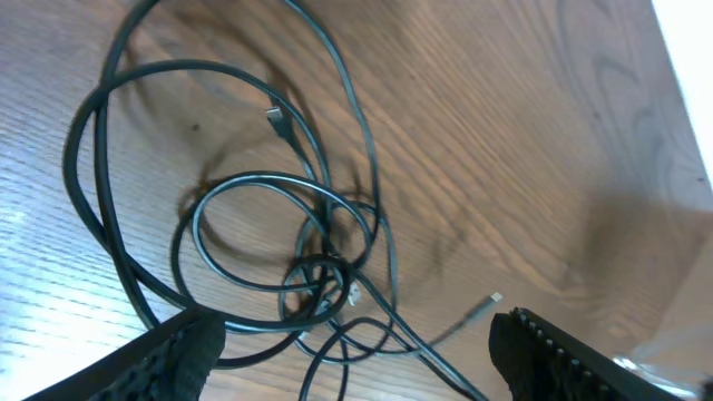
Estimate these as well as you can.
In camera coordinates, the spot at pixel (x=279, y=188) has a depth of 23.5 cm.
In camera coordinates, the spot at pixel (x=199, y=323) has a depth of 9.1 cm.
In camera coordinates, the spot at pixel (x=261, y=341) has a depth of 26.8 cm.
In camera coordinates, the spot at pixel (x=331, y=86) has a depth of 23.9 cm.
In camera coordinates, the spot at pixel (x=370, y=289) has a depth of 30.4 cm.
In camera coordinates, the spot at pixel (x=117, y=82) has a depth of 17.0 cm.
